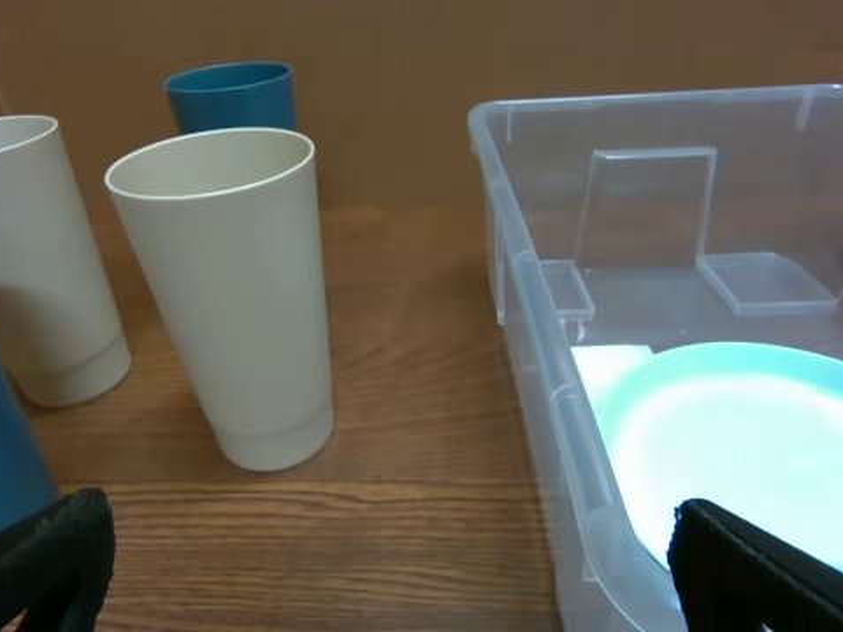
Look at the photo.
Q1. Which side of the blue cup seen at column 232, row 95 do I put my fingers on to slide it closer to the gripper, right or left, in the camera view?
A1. Left

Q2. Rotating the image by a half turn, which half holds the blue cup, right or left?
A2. Right

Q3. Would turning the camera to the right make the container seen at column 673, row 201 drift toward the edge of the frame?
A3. No

